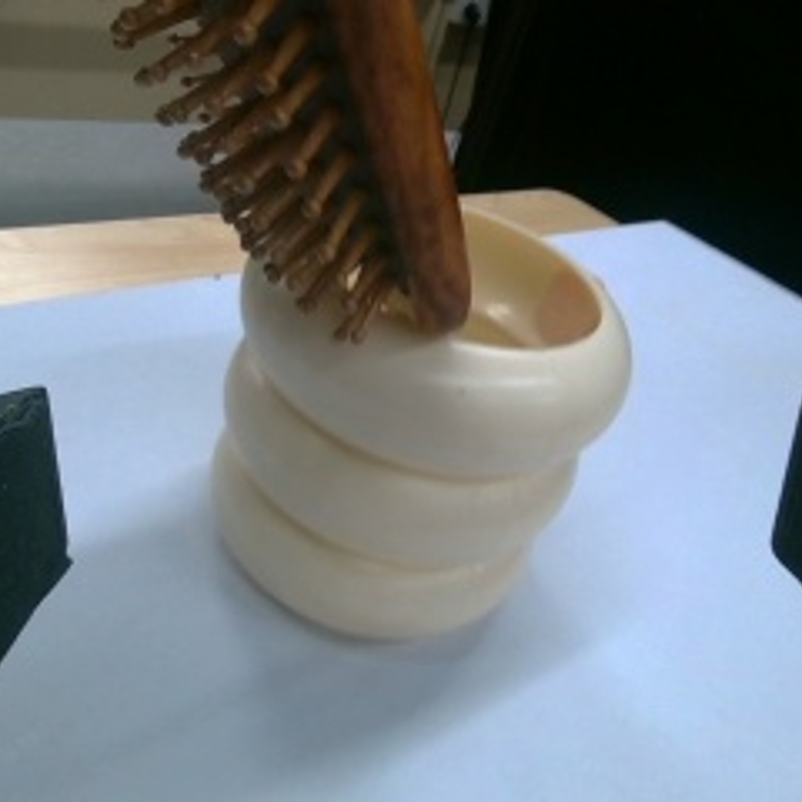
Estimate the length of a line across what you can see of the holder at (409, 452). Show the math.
Actual size ≈ 9.4 cm
Edge pixels: (226, 392), (583, 450)
Size in the image = √((583 - 226)² + (450 - 392)²) = 362 px
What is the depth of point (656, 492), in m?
0.299
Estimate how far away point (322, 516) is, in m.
0.185
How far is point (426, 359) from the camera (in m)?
0.158
